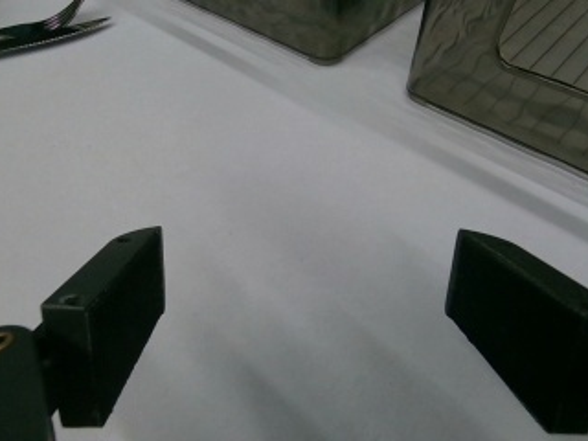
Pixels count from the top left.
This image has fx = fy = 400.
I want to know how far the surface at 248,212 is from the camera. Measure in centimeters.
15.7 cm
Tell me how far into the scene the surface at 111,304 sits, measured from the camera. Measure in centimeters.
6.7 cm
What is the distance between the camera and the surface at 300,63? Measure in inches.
8.6 in
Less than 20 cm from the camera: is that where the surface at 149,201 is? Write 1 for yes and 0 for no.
1
